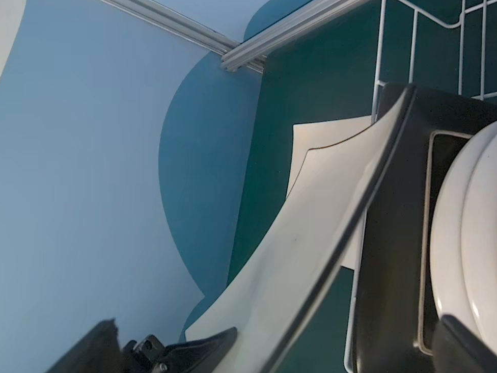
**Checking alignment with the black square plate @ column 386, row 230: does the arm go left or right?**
right

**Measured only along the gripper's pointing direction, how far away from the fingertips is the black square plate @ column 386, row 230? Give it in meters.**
roughly 0.120 metres

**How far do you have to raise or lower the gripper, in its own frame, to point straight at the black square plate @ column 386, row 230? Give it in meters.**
0.070 metres down

